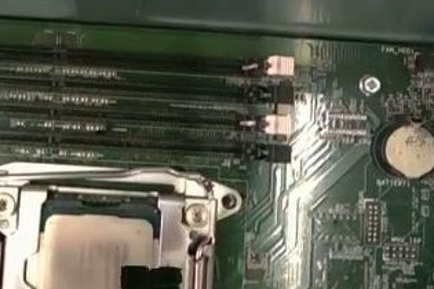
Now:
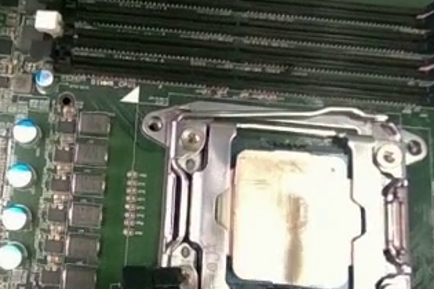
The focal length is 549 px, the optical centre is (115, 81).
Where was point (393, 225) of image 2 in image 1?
[198, 280]
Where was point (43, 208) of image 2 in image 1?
out of view
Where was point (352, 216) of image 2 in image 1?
hidden
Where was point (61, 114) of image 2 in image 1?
out of view
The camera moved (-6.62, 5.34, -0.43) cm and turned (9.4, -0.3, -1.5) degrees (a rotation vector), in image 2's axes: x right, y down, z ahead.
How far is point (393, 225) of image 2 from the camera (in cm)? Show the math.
In image 1: (198, 280)
Lens distortion: small
Corrected for the turn = (198, 280) rotated by (-9.4, 0.3, 1.5) degrees = (201, 392)
Parallax in x = 201 - 393 = -192 px
Pixels from centre = 201 - 115 = 86 px
Depth = (focal length × move right - pixels from centre × move ahead) / parallax = (549 × (-6.62) - 86 × (-0.43)) / (-192) = (-3634.38 - (-36.98)) / (-192) = -3597.4 / (-192) = 18.7 cm
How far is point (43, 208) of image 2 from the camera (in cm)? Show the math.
In image 1: out of view, so can't triangulate
Depth ≈ 18.7 cm
